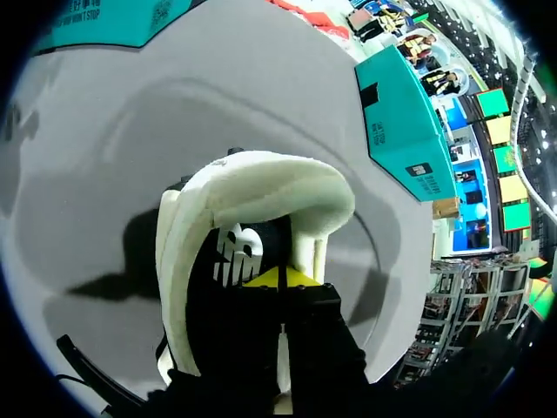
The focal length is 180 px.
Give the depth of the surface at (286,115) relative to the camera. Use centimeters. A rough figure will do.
About 21 centimeters.
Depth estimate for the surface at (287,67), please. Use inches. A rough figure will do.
About 9 inches.
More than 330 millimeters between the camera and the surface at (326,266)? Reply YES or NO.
NO.
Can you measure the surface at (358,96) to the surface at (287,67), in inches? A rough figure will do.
About 8 inches.
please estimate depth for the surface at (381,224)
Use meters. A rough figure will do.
About 0.31 meters.
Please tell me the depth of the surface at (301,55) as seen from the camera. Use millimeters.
About 260 millimeters.
